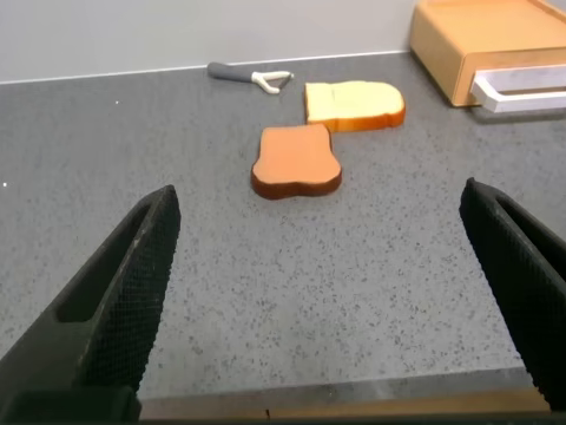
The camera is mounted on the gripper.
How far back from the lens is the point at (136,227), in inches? Roughly 4 inches.
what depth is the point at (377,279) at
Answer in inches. Roughly 13 inches.
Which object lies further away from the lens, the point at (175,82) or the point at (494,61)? The point at (175,82).
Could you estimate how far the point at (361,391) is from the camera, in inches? Roughly 11 inches.
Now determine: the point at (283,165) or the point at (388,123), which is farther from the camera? The point at (388,123).
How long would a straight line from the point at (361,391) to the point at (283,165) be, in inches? Roughly 9 inches.
